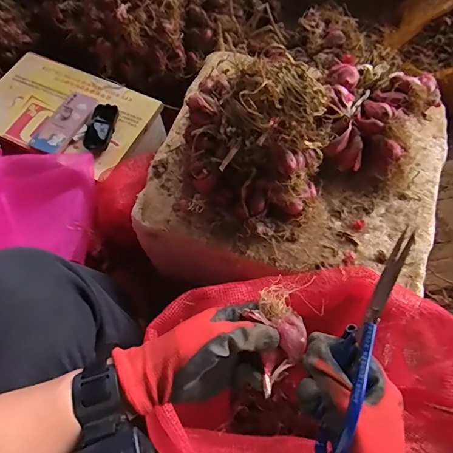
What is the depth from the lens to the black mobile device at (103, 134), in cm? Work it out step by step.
Opposite edges: (115, 105), (94, 157)
Actual size across the line of sight ≈ 11.7 cm
Size in pixels = √((115 - 94)² + (157 - 105)²) = 56 px
Focal length ≈ 380 px
Depth = focal length × actual size / size in pixels = 380 × 11.7 / 56 = 79.4 cm
